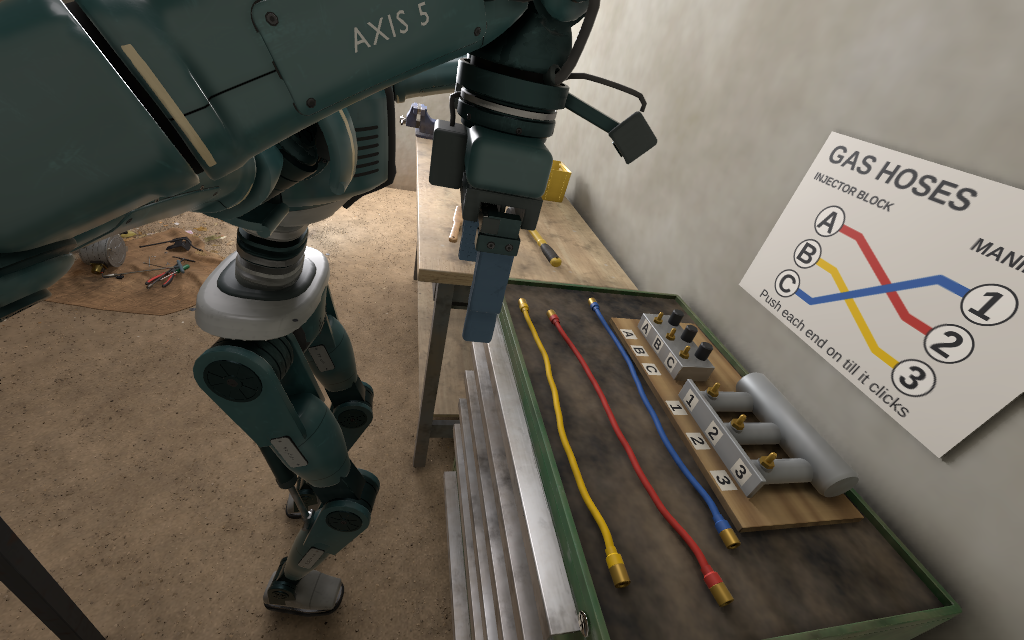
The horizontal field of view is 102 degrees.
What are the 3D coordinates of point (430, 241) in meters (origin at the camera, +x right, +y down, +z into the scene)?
(-0.226, -0.218, 1.164)

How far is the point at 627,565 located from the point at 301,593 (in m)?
1.018

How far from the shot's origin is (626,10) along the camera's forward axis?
4.609ft

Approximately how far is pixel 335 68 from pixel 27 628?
5.279ft

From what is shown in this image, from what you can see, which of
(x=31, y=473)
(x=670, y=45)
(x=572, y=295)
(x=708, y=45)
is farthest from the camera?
(x=31, y=473)

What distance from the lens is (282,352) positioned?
2.295 ft

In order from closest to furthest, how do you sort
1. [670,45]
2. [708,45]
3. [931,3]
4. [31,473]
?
[931,3], [708,45], [670,45], [31,473]

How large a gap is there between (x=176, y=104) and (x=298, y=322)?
1.990 feet

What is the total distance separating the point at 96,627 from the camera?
1032 mm

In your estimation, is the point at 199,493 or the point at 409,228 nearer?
the point at 199,493

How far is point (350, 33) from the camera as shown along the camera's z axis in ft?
0.549

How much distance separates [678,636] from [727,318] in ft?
2.121

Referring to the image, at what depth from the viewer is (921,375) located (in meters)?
0.557

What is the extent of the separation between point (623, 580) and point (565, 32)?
474 millimetres

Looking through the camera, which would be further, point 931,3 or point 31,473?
point 31,473

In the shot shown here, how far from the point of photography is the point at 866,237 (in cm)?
63.4

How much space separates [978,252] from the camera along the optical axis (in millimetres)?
511

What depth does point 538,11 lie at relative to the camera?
21.8cm

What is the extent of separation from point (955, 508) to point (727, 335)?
16.96 inches

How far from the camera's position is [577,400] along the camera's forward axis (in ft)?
2.139

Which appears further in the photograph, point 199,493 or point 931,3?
point 199,493

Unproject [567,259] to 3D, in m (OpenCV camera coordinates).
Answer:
(0.168, -0.183, 1.265)

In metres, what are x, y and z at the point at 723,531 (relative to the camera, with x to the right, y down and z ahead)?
(0.254, 0.254, 0.502)
